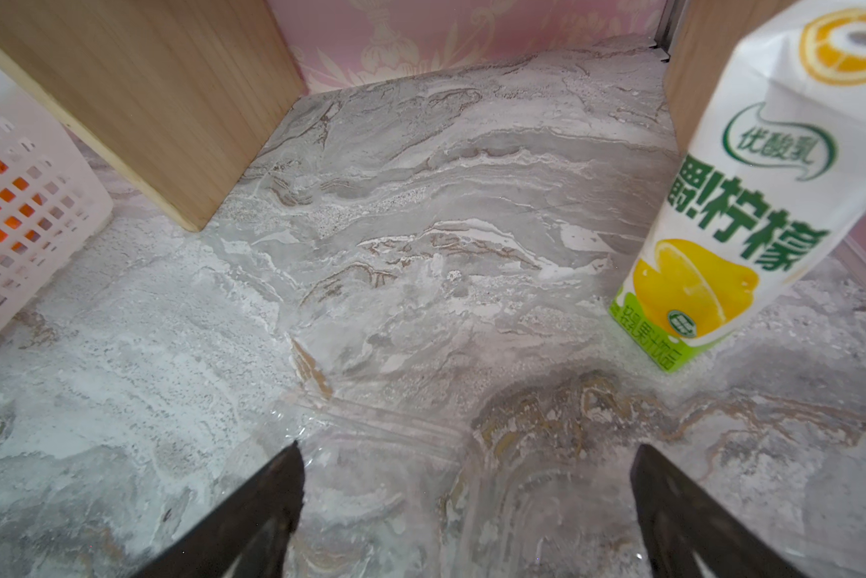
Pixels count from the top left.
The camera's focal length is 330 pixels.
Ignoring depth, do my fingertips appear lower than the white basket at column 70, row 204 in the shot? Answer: yes
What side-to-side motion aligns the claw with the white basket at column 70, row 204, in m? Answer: 0.303 m left
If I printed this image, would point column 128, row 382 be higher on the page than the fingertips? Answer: yes
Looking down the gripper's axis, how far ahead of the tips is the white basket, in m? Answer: 0.186 m
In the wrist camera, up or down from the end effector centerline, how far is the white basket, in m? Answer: 0.018 m up
